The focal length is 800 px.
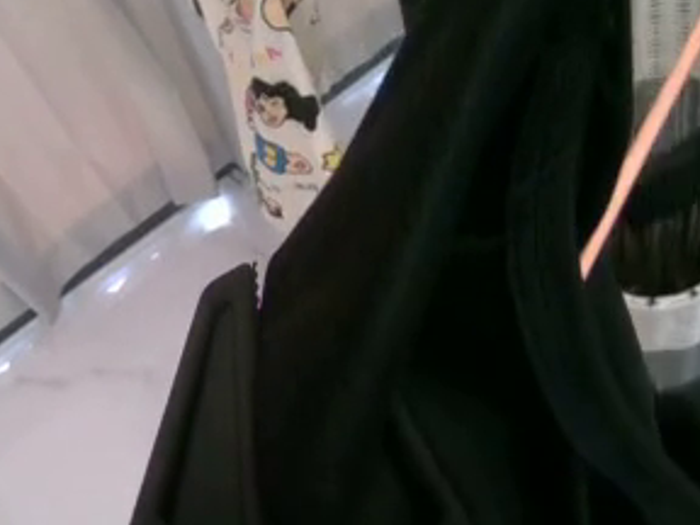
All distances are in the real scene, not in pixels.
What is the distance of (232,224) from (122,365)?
1.267ft

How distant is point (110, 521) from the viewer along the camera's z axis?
4.232 ft

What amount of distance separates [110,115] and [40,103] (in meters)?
0.15

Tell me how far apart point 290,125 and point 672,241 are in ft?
3.12

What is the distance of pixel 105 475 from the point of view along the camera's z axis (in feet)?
4.44

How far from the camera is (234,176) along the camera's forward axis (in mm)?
1739

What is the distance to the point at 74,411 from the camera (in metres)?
1.45

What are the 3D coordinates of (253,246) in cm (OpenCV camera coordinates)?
(-19.7, -3.1, 161.9)

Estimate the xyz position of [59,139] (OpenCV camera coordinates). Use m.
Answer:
(-0.567, -0.244, 1.501)

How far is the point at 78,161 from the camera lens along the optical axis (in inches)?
61.16

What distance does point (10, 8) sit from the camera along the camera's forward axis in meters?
1.31

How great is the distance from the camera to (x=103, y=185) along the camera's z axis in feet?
5.31

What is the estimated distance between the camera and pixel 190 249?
1662mm

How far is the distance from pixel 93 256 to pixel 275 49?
128.7 cm

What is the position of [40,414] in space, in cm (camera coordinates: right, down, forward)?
(-60.4, 29.8, 146.6)

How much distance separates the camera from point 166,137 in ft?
5.26
